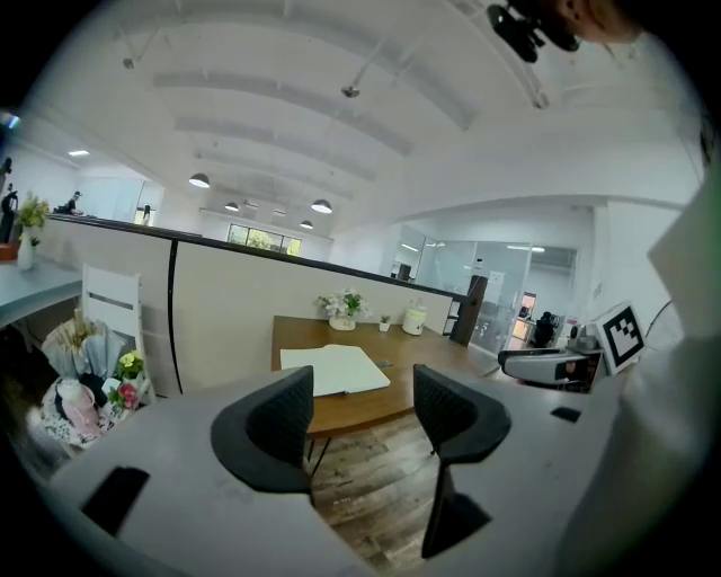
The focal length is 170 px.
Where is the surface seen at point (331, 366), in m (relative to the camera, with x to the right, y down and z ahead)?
(-0.093, 0.235, 0.461)

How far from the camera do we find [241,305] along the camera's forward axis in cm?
66.2

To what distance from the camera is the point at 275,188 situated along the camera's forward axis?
459.8 centimetres

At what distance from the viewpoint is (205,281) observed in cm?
57.4

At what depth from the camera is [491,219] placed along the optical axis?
2870 mm

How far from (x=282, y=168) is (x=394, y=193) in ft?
10.357

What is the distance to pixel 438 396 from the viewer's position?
0.219 feet

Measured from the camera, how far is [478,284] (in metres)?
1.659

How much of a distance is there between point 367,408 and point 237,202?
6.814 m

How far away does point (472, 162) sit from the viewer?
177.2cm

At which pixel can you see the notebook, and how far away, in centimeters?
(335, 369), 45.2 centimeters

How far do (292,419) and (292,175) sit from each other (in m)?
5.391

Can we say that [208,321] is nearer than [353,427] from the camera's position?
No

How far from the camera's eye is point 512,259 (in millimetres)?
2802

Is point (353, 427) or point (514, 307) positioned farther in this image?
point (514, 307)

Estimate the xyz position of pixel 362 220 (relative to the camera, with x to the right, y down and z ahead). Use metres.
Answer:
(-0.041, -1.800, 4.447)

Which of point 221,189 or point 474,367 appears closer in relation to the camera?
point 474,367

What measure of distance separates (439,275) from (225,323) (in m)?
4.600
